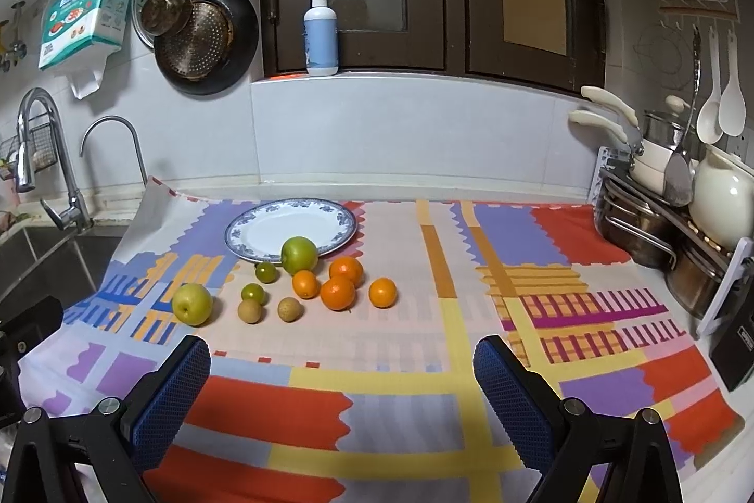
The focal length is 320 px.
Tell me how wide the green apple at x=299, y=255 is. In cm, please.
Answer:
Around 4.7 centimetres, I'd say.
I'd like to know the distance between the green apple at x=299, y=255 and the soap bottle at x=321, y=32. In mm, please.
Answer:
Straight line: 397 millimetres.
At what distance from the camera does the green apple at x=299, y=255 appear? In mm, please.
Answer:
About 395 millimetres.
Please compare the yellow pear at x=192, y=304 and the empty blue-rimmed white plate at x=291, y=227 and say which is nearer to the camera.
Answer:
The yellow pear is nearer.
